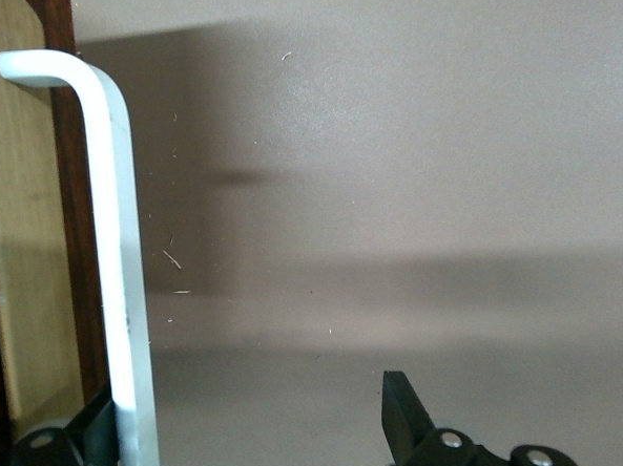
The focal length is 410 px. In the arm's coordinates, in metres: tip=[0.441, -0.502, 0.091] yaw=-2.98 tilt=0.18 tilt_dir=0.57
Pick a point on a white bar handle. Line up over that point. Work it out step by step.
White bar handle: at (33, 68)
Going straight down, the gripper lands at: (300, 295)
Error right in the picture ≈ -0.056 m
Error up in the picture ≈ 0.116 m
Picture right, in the arm's axes = (cos(yaw), sin(yaw)) = (cos(-2.98), sin(-2.98)) = (-0.987, -0.161)
Picture up, in the arm's axes = (-sin(yaw), cos(yaw)) = (0.161, -0.987)
Move = error right · picture right + error up · picture up = -0.056 · (-0.987, -0.161) + 0.116 · (0.161, -0.987) = (0.074, -0.105) m
Goal = tip + move = (0.441, -0.502) + (0.074, -0.105) = (0.515, -0.607) m
Distance to move = √(0.074² + (-0.105)²) = 0.128 m
Lined up to begin with (within 0.02 m)? 0.128 ≥ 0.02, so no
